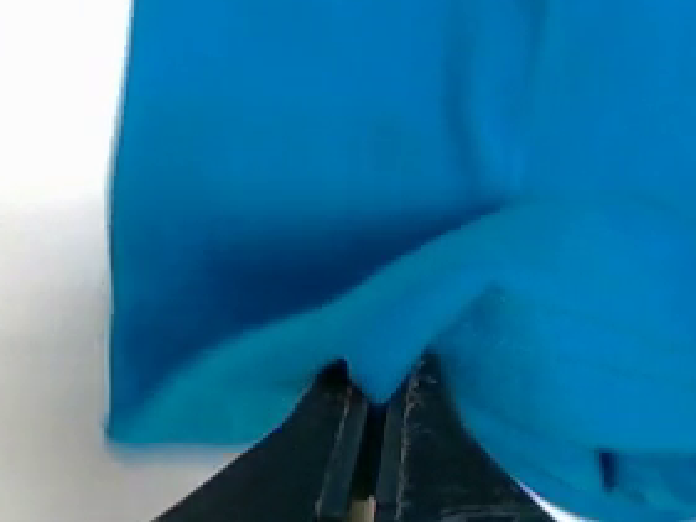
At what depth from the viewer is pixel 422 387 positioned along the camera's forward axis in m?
0.125

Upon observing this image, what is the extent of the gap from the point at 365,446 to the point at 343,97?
6.81 inches

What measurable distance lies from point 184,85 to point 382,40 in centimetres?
5.4

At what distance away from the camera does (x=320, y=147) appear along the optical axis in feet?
0.868

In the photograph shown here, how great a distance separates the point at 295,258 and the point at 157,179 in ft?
0.138

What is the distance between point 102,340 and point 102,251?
0.079 feet

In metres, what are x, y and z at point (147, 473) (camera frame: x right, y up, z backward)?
(-0.055, -0.059, -0.274)

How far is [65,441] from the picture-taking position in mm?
267

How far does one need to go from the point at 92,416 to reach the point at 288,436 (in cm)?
17.4

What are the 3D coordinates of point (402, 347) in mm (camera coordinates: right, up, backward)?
(8, -12, -137)

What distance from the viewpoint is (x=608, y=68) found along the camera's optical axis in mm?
283

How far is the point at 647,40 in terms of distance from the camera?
28.4cm

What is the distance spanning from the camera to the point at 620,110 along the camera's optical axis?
286 millimetres

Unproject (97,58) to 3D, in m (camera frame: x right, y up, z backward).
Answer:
(-0.063, 0.051, -0.251)

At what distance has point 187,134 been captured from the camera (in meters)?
0.258

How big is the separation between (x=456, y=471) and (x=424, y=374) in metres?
0.036

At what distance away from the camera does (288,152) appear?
263mm

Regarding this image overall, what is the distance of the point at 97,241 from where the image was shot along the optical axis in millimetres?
260
